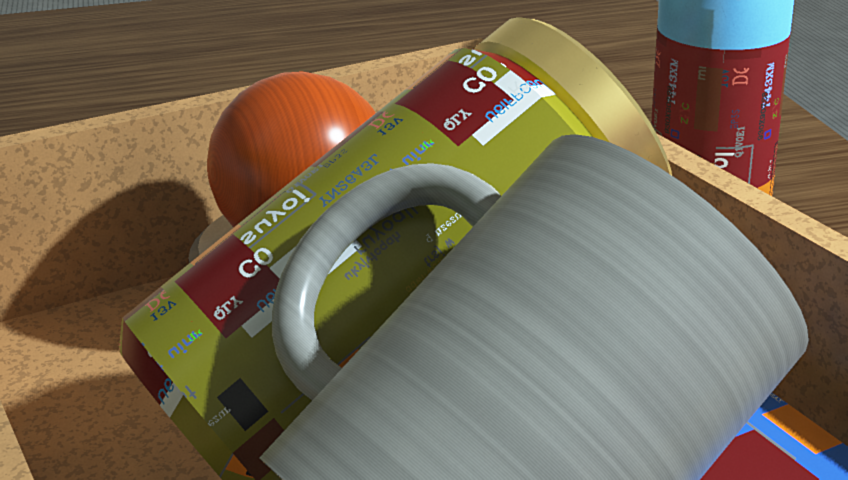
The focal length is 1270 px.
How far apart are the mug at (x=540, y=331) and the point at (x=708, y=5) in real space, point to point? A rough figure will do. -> Approx. 279 mm
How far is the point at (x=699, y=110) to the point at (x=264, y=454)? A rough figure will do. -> Approx. 298 mm
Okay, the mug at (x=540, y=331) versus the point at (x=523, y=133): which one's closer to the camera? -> The mug at (x=540, y=331)
